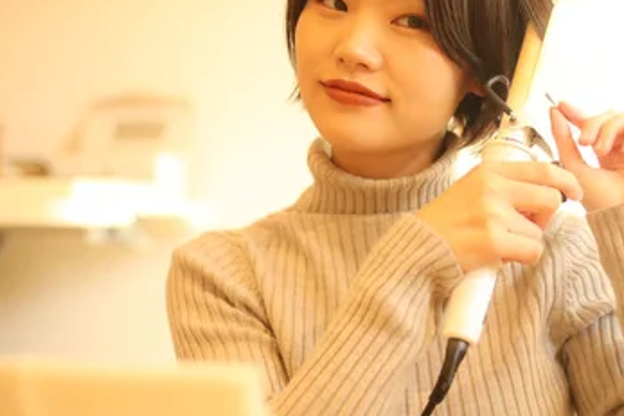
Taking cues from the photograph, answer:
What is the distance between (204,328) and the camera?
2.36 feet

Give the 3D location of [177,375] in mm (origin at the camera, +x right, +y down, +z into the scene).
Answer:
(-37, 46, 249)

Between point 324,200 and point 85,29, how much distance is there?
1.41 metres

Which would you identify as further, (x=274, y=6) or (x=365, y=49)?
(x=274, y=6)

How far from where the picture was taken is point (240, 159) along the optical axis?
194 cm

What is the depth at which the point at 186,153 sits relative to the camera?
6.43ft

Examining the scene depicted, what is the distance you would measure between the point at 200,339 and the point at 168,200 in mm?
1114

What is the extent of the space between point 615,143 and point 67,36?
1.62 meters

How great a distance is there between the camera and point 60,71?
2076 mm

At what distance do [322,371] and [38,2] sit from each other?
1.74 m

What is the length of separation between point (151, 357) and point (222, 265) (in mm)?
1307

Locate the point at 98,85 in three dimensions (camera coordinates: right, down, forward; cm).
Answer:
(-48, -27, 205)

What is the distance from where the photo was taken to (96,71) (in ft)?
6.72

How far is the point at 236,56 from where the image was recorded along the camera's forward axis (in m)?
1.95

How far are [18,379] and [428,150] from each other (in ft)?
1.96

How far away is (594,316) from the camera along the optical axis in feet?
2.39

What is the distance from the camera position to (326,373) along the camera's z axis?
0.59 meters

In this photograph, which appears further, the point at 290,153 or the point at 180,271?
the point at 290,153

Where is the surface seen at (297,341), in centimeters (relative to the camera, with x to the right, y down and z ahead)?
(-1, 11, 72)

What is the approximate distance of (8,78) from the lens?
2.12 meters

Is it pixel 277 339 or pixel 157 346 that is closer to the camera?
pixel 277 339
